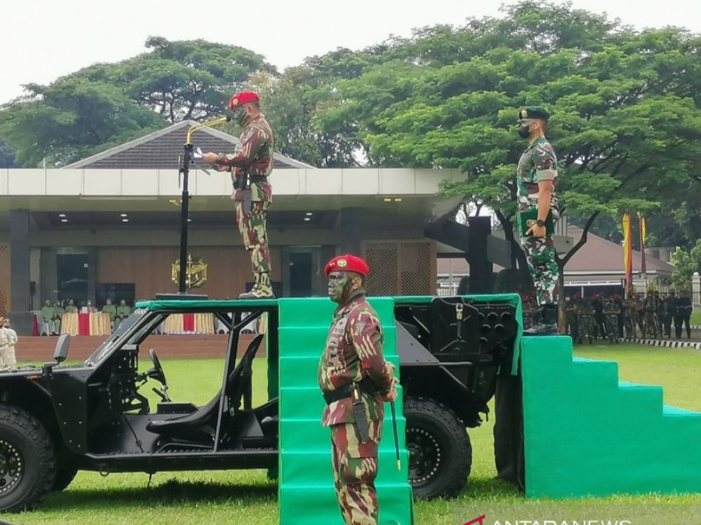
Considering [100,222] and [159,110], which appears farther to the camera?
[159,110]

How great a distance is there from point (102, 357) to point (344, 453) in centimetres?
287

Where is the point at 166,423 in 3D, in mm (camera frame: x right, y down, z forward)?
(-1440, 1262, 8463)

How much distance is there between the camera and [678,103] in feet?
105

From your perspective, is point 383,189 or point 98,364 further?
point 383,189

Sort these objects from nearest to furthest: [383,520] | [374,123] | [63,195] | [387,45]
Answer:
[383,520]
[63,195]
[374,123]
[387,45]

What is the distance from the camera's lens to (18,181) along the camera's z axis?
3025 cm

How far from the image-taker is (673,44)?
3338cm

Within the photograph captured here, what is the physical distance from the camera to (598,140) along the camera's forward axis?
102ft

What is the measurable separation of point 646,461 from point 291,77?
3991cm

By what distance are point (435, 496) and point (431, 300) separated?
1.53 metres

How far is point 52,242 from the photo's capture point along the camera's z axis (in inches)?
1525

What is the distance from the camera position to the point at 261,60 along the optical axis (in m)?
54.9

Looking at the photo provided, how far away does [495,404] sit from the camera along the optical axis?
32.3 ft

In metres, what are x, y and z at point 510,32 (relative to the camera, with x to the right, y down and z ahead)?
(5.29, -7.63, 35.99)

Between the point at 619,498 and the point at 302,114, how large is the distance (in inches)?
1516

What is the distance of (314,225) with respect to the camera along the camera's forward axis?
39547 mm

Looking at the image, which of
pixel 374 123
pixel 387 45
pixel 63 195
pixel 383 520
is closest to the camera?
pixel 383 520

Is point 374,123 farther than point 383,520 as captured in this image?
Yes

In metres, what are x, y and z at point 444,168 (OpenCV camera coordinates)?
(2.75, -2.74, 31.81)

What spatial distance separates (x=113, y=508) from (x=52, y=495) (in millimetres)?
912

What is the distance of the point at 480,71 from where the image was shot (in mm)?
33754

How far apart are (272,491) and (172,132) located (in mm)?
27762
